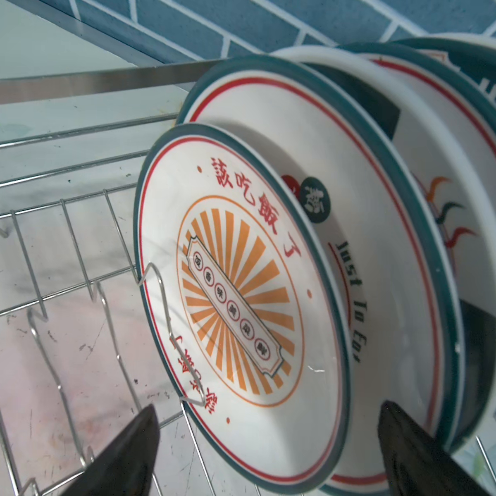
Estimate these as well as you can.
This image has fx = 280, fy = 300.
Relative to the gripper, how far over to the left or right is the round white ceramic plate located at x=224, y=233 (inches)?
It's 0.7 in left.
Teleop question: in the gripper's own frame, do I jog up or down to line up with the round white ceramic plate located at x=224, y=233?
The gripper should go up.
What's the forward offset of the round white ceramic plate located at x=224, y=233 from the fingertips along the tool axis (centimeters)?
Approximately 7.2 cm.
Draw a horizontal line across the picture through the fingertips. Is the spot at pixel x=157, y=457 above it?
No.
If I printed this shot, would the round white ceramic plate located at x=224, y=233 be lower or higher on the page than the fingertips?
In the shot, the round white ceramic plate located at x=224, y=233 appears higher than the fingertips.
